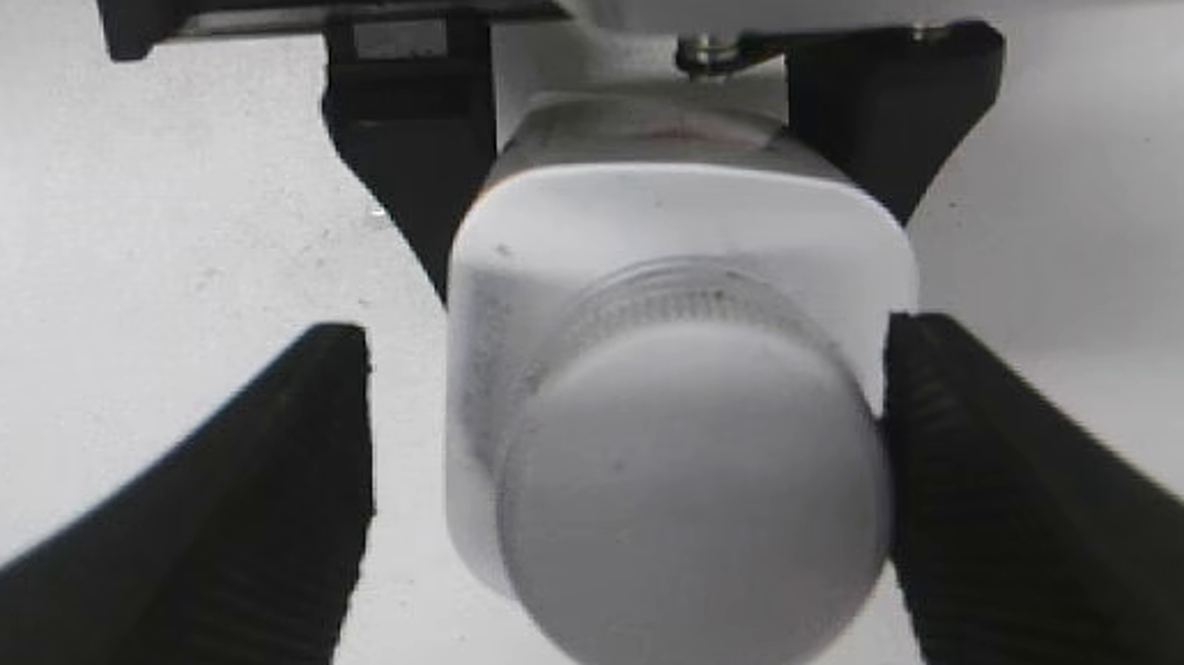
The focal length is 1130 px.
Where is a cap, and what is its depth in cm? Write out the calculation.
Pixel: (690, 521)
Edge pixels: (497, 501), (884, 466)
Apparent size = sqrt((884 - 497)^2 + (501 - 466)^2) = 389 px
Actual size: about 3.7 cm
Distance from the camera = focal length * actual size / apparent size = 1130 * 3.7 / 389 = 10.7 cm
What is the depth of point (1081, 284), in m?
0.229
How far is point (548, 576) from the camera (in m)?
0.107
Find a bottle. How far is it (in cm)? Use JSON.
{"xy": [681, 235], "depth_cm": 12.8}
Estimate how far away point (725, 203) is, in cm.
13.0
